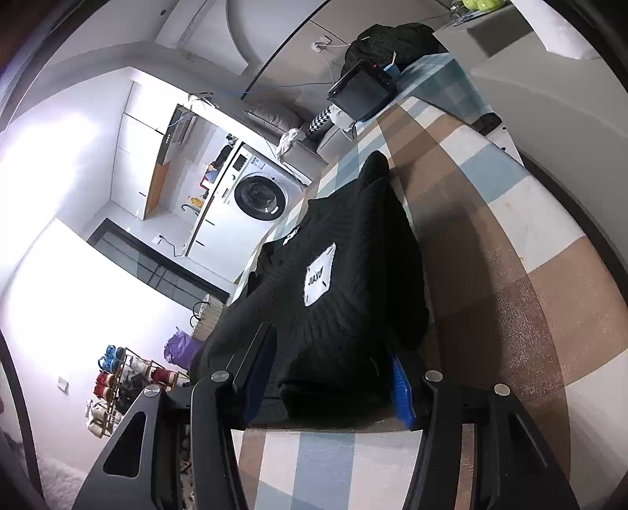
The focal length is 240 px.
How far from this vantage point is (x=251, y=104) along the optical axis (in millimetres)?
2214

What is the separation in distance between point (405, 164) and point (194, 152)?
329.0 centimetres

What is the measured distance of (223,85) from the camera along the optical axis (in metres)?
2.069

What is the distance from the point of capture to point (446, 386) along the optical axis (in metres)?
0.069

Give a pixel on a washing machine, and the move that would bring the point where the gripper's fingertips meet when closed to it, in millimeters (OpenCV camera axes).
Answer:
(259, 196), offset (-640, -771, 2191)

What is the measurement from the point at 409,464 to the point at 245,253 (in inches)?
126.74

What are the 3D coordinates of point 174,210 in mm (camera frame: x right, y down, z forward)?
(-2428, -963, 3317)

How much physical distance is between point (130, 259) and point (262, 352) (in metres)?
3.996

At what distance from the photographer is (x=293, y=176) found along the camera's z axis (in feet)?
6.791

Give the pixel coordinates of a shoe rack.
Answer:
(126, 377)

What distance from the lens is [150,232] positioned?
123.99 inches

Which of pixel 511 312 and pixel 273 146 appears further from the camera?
pixel 273 146

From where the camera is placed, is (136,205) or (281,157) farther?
(136,205)

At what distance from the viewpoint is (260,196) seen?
232.0 cm

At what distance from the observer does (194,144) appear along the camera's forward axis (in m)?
2.531

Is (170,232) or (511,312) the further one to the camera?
(170,232)

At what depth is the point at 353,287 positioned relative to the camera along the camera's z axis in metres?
0.127

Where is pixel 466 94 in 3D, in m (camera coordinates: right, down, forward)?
(0.575, -0.697, 0.637)

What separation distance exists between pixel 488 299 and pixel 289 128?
234.3cm
